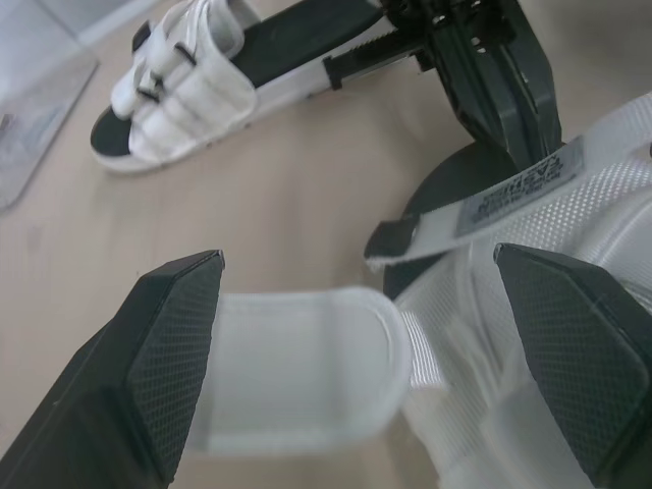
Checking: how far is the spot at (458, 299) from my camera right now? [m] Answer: 0.131
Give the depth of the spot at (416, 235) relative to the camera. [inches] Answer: 5.7
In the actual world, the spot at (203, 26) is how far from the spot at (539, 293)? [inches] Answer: 10.3
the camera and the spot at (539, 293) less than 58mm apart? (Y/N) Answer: N
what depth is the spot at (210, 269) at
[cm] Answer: 9.1
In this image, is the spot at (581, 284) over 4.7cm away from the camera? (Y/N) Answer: Y
